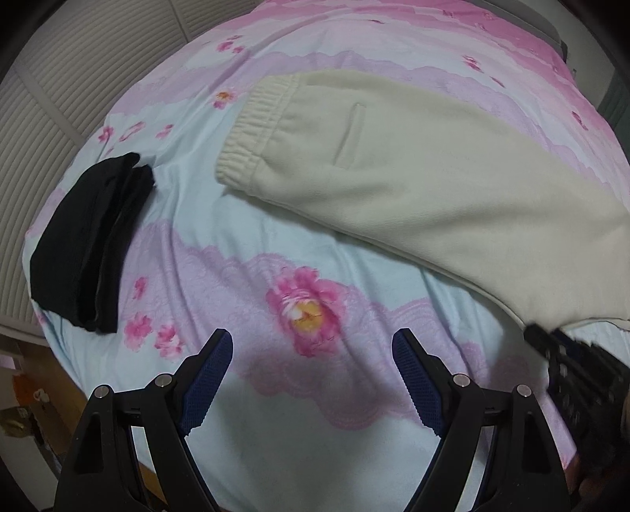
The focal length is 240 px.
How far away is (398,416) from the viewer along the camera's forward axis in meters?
0.16

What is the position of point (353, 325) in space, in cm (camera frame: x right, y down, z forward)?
(3.3, 4.7, 19.1)

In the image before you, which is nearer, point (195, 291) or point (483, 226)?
point (483, 226)

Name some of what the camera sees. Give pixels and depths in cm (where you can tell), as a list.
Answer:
- floral bed sheet [243, 244]: 21.8 cm
- folded black garment [90, 244]

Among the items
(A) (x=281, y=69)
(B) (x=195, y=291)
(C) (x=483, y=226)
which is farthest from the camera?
(A) (x=281, y=69)

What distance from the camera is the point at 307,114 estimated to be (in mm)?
194

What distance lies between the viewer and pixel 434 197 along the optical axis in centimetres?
17.8

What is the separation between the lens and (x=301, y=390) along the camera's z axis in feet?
0.59

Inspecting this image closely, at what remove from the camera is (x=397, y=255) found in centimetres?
19.9

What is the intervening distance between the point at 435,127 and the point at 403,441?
0.975 feet

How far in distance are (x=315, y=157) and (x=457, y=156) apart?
141mm

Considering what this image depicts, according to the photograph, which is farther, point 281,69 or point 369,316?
point 281,69

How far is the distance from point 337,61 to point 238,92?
0.17m

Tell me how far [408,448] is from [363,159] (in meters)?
0.24

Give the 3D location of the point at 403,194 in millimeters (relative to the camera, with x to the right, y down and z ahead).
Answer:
(75, -60, 183)

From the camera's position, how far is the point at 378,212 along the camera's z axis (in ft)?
0.60

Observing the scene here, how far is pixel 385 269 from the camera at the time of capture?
197 millimetres

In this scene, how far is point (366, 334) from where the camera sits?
0.19m
